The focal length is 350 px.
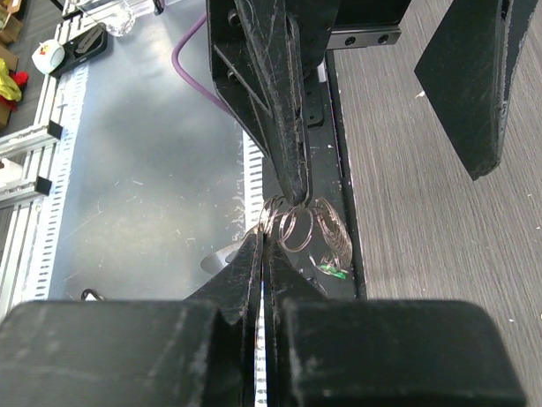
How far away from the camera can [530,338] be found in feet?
1.01

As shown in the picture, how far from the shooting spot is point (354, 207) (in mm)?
406

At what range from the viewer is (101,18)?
2.332 feet

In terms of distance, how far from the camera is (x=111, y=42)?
2.242ft

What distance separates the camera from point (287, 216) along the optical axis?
0.17 m

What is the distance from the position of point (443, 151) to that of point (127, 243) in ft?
1.43

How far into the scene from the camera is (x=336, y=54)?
486mm

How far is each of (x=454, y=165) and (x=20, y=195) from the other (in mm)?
668

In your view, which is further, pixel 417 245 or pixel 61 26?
pixel 61 26

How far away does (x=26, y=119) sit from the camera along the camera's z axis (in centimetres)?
206.3

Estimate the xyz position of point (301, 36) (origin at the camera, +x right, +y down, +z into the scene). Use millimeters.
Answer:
(14, -79, 162)

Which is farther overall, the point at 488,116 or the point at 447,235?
the point at 447,235

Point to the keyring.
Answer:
[302, 228]

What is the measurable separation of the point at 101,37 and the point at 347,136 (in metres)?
0.55

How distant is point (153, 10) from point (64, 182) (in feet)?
1.23

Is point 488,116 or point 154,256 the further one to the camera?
point 154,256

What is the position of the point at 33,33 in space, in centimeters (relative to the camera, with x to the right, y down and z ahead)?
(-167.7, -120.1, 239.7)

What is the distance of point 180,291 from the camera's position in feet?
1.46
